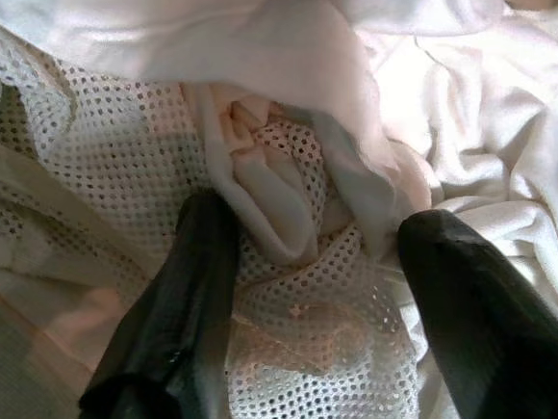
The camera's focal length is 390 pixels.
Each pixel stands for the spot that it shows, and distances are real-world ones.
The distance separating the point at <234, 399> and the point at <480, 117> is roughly 10.3 cm.
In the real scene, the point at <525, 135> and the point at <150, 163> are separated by 10.4 cm, point to point.
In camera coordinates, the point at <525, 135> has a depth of 11.1 cm.
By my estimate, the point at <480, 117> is 11.2 cm from the camera.
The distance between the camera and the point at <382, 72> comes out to 10.1 cm.
